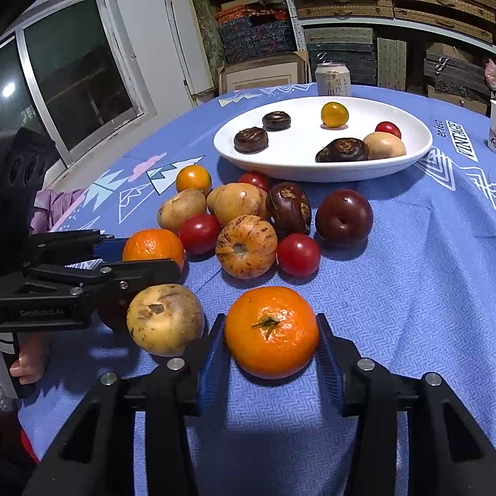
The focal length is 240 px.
(1) From the viewpoint of someone looking back toward the camera, is the red tomato at (x=299, y=253) left of the tan fruit at (x=165, y=316)?
Solution: yes
(2) If a lamp at the camera lit two equally pale objects, which would get less light, the yellow tomato at (x=193, y=176) or the red tomato at (x=299, y=253)?
Solution: the yellow tomato
(3) Raising the minimum range of a depth filter until one of the yellow tomato at (x=193, y=176) or the tan fruit at (x=165, y=316) is dropped, which goes first?
Solution: the tan fruit
(4) If the picture were rotated 90 degrees to the right, would the tan fruit at (x=165, y=316) sit below or above the red tomato at (x=299, y=253)?
Solution: above
(5) Does a band rising from the image's bottom edge touch the yellow tomato at (x=193, y=176) before it touches the tan fruit at (x=165, y=316)?
Solution: no
